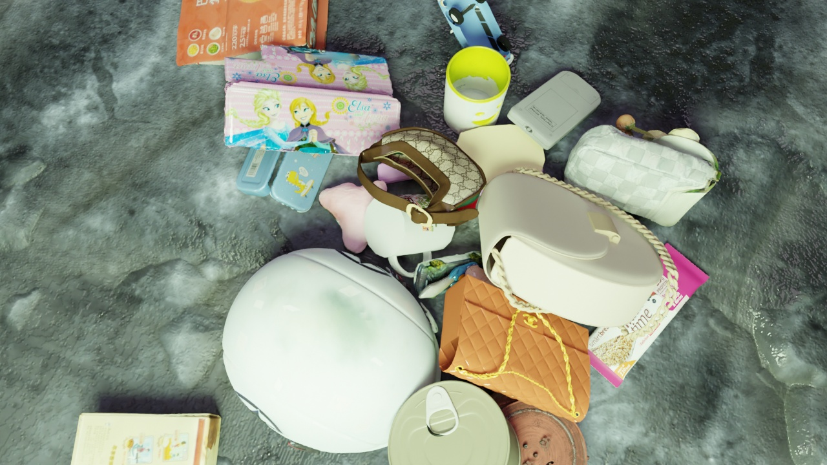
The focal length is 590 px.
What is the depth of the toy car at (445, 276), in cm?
75.7
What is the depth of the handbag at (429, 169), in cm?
71.7
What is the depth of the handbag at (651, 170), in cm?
77.7
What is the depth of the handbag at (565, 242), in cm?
70.3
